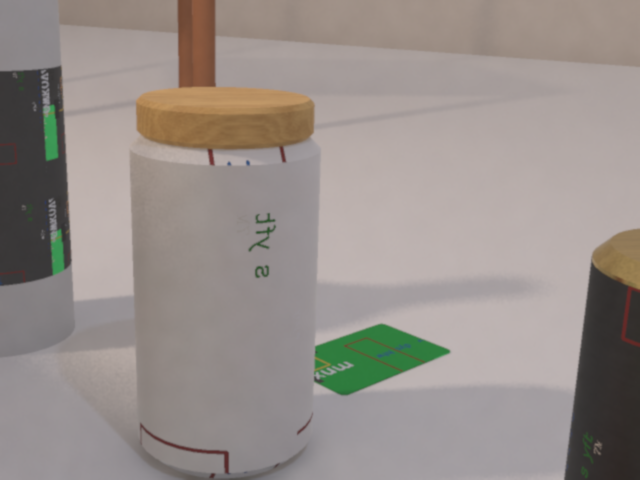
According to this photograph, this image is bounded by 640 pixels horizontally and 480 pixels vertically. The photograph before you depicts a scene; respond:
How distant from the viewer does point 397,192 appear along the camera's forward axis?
0.863 m

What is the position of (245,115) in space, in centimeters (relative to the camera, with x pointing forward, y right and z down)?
(31.2, -2.7, -4.5)

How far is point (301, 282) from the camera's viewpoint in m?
0.344

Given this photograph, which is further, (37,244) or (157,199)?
(37,244)

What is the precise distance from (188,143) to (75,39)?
273.5 cm

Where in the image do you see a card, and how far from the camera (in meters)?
(370, 358), 0.473 meters

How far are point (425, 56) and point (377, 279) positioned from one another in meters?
2.114

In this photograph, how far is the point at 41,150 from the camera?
44.8 centimetres

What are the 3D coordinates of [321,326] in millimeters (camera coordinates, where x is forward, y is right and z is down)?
(518, 1, 52)

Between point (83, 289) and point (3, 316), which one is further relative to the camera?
point (83, 289)

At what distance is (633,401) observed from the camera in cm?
20.9

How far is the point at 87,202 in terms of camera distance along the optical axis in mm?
787

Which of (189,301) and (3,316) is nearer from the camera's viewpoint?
(189,301)

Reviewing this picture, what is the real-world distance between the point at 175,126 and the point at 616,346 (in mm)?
176

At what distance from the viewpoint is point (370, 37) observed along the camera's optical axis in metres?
2.936

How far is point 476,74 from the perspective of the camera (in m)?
2.106

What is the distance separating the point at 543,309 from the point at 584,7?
2191 mm

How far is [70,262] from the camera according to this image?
0.489 metres
